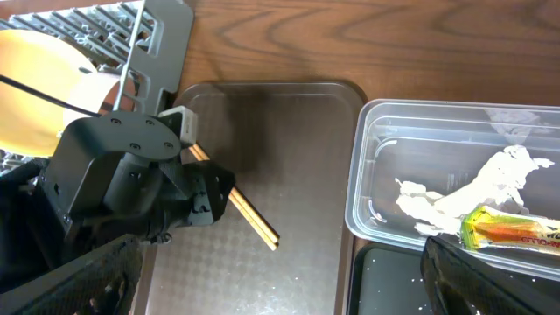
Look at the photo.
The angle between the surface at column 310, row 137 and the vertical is 90 deg.
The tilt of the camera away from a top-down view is 21 deg.
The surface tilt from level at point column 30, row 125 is 74 deg.
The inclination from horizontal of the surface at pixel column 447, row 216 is 10 deg.
